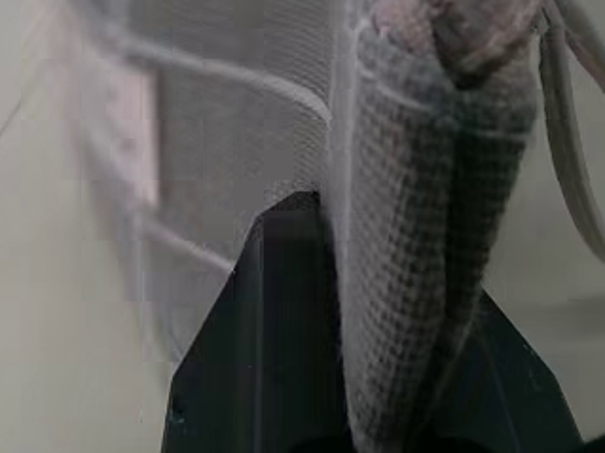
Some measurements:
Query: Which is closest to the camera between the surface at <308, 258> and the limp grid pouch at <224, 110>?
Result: The surface at <308, 258>.
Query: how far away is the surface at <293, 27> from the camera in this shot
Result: 91 mm.
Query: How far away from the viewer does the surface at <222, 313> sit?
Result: 72 mm.
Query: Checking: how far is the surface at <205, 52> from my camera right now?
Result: 106 mm.
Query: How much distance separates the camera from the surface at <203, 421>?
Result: 63 mm.
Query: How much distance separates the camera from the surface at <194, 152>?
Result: 119 mm.
